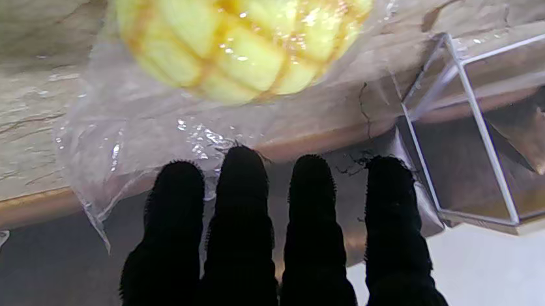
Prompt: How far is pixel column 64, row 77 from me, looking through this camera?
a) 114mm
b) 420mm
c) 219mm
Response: c) 219mm

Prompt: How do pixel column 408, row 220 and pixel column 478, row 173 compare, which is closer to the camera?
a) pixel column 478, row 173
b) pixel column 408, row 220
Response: b) pixel column 408, row 220

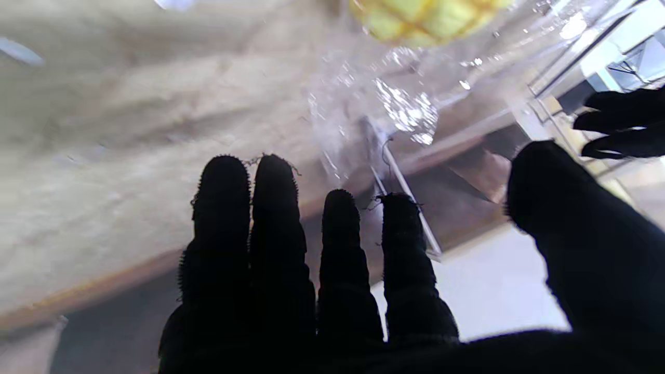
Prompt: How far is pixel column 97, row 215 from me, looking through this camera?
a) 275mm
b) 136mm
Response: a) 275mm

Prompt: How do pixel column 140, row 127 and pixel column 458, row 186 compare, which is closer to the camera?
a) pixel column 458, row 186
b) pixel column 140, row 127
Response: b) pixel column 140, row 127

